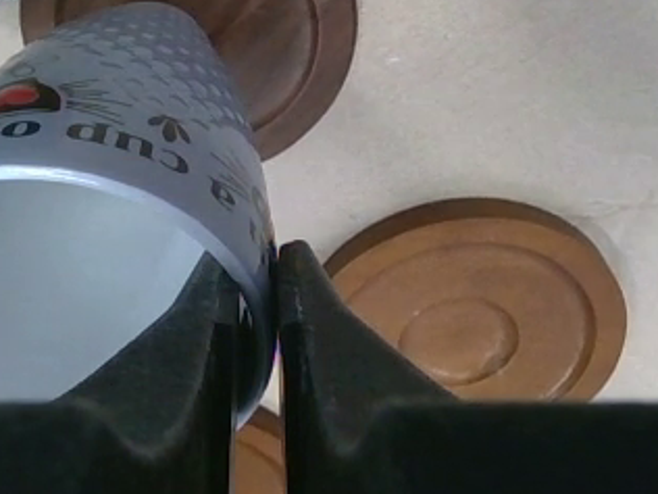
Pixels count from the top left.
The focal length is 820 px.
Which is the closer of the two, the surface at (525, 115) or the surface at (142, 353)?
The surface at (142, 353).
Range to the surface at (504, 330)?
28.6 centimeters.
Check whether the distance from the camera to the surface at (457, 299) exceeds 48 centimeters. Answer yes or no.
No.
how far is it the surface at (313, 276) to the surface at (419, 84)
12.5 centimeters.
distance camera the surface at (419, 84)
23.4 centimeters.
